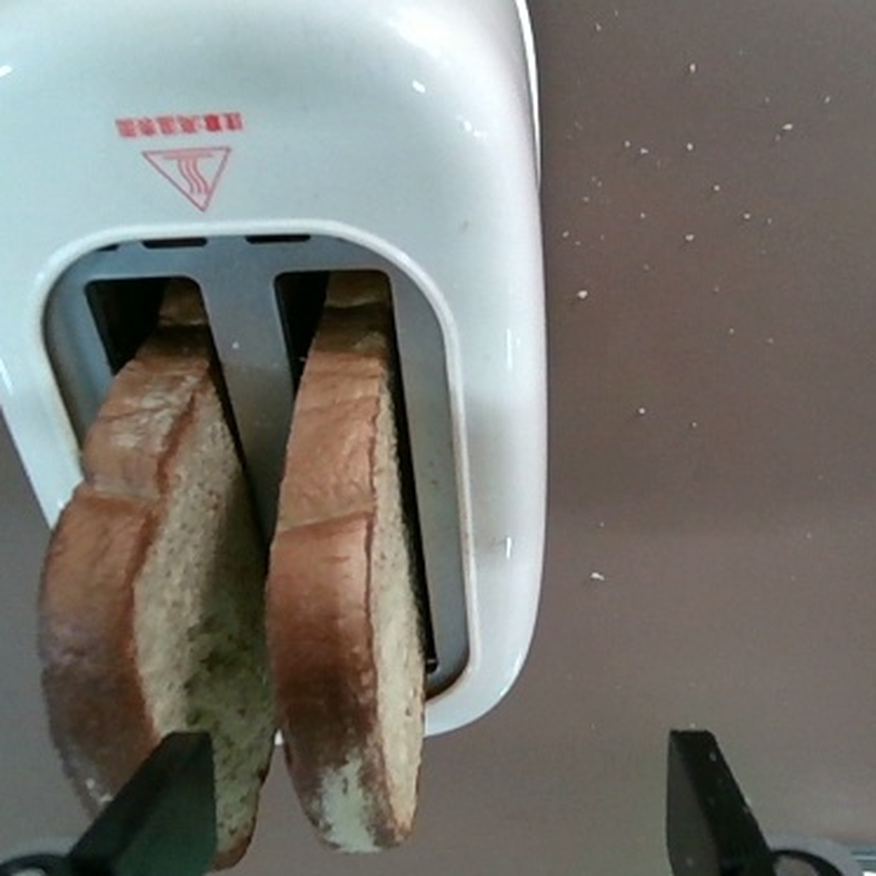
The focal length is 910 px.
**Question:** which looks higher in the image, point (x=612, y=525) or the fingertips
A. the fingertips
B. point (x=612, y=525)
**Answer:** B

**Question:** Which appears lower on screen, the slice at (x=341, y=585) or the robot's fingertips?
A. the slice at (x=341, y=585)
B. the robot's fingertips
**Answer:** B

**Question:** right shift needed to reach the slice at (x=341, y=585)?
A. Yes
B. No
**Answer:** B

